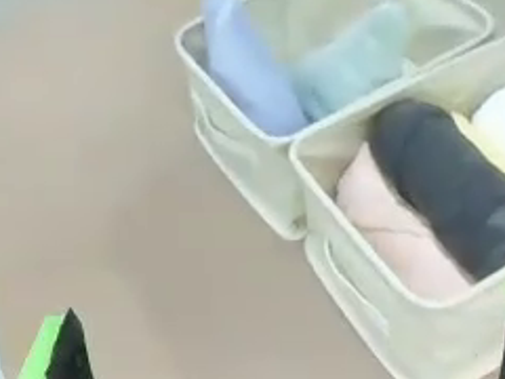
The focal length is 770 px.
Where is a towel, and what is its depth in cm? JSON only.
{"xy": [487, 222], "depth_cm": 57.8}
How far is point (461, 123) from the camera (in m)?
0.73
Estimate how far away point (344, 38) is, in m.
0.74
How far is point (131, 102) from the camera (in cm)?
94.8
